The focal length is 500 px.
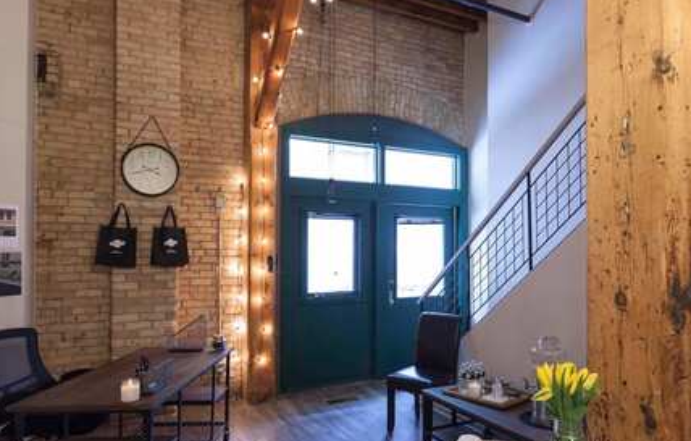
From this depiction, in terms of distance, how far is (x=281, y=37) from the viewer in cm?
474

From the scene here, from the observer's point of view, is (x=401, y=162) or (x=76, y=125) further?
(x=401, y=162)

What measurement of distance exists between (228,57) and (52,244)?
8.05ft

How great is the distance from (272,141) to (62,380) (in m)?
2.87

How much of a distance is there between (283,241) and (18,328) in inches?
97.8

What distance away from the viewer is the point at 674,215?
1.20 m

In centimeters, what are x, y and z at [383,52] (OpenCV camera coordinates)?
(49, -206, 625)

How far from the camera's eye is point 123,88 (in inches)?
190

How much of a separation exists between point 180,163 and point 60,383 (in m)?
2.33

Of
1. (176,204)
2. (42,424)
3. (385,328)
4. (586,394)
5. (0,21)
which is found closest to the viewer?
(586,394)

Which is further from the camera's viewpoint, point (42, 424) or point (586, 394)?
point (42, 424)

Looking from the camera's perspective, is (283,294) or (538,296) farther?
(283,294)

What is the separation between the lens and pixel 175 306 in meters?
4.85

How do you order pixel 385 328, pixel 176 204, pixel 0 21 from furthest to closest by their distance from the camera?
pixel 385 328 → pixel 176 204 → pixel 0 21

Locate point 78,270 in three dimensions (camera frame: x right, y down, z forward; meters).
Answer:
(-2.34, 0.45, 4.64)

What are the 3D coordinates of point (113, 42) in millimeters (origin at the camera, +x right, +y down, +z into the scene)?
(-2102, -1621, 4909)

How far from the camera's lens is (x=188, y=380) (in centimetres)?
327

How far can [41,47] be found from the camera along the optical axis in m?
4.68

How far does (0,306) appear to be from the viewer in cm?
392

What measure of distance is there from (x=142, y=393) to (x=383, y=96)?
14.4ft

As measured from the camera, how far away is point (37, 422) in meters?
3.38

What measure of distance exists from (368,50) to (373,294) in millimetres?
2939

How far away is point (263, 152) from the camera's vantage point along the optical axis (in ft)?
17.4
